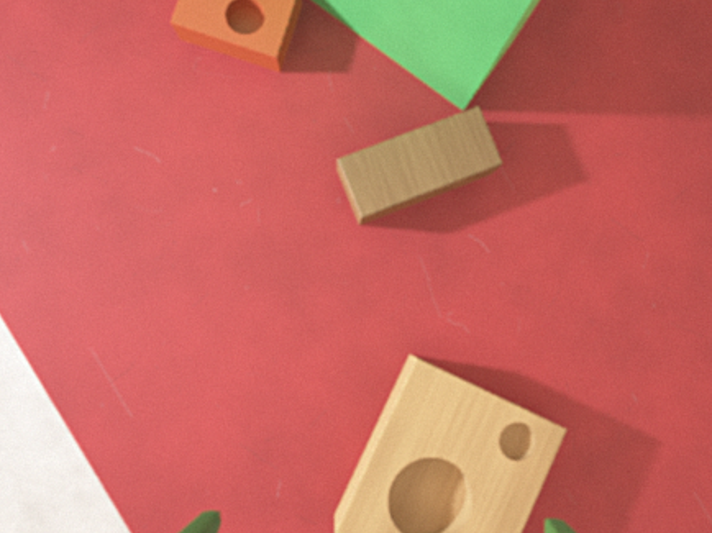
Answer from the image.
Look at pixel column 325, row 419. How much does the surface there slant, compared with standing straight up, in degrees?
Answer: 90
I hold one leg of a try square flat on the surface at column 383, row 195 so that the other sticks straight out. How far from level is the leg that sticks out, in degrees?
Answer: 90
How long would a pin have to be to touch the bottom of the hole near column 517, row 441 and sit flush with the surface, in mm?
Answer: 9
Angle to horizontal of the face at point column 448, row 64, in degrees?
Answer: 90
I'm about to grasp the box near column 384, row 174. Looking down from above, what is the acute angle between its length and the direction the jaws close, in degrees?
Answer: 23
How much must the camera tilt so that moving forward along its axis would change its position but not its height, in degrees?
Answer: 85
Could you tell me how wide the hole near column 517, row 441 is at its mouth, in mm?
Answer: 21
